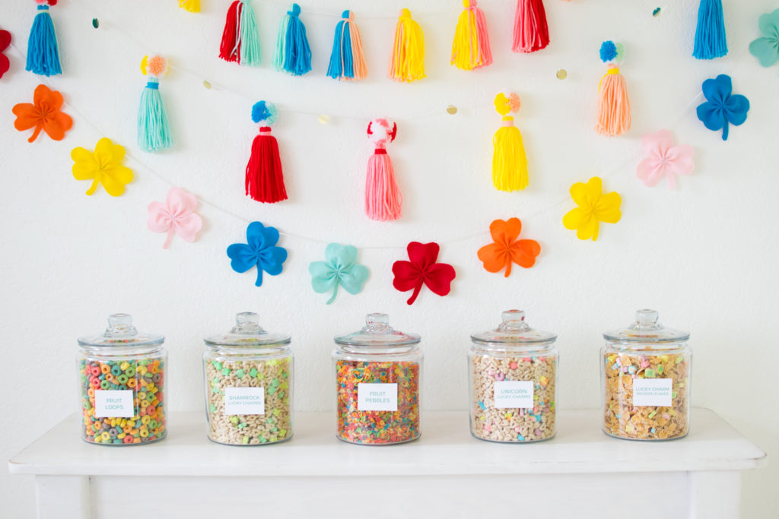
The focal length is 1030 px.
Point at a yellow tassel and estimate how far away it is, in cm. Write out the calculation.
Location: (509, 148)
Edge pixels: (505, 94), (510, 191)
Apparent size = √((510 − 505)² + (191 − 94)²) = 97 px
Physical size ≈ 17.0 cm
Depth = focal length × physical size / apparent size = 1030 × 17.0 / 97 = 180.5 cm
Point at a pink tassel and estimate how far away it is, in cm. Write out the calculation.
Location: (382, 175)
Edge pixels: (380, 118), (383, 221)
Apparent size = √((383 − 380)² + (221 − 118)²) = 103 px
Physical size ≈ 18.0 cm
Depth = focal length × physical size / apparent size = 1030 × 18.0 / 103 = 180.0 cm
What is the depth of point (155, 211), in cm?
182.7
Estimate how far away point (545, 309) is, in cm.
185.3
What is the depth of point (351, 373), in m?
1.643
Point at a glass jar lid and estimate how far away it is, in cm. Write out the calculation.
Location: (121, 334)
Edge pixels: (77, 338), (163, 335)
Apparent size = √((163 − 77)² + (338 − 335)²) = 86 px
Physical size ≈ 14.0 cm
Depth = focal length × physical size / apparent size = 1030 × 14.0 / 86 = 167.7 cm
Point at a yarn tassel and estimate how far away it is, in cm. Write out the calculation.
Location: (265, 159)
Edge pixels: (263, 101), (266, 202)
Apparent size = √((266 − 263)² + (202 − 101)²) = 101 px
Physical size ≈ 17.7 cm
Depth = focal length × physical size / apparent size = 1030 × 17.7 / 101 = 180.5 cm
